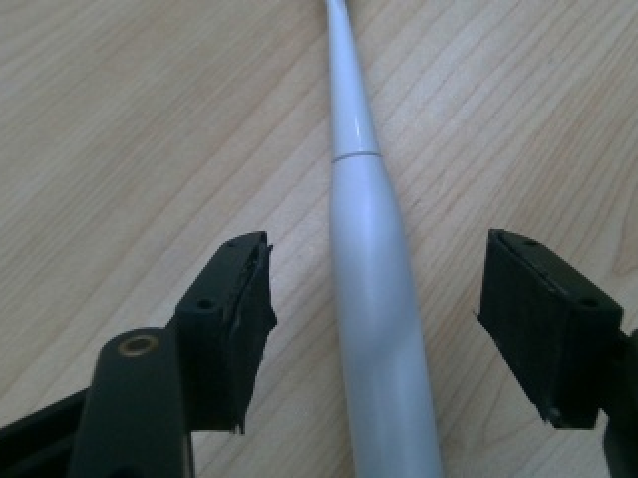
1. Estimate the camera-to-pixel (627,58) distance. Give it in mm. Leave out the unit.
146
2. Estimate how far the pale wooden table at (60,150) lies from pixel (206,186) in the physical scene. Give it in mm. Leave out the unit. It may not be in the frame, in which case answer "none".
57
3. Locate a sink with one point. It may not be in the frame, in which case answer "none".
none
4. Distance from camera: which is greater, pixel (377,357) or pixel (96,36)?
pixel (96,36)
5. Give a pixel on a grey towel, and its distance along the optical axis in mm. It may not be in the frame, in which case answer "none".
none
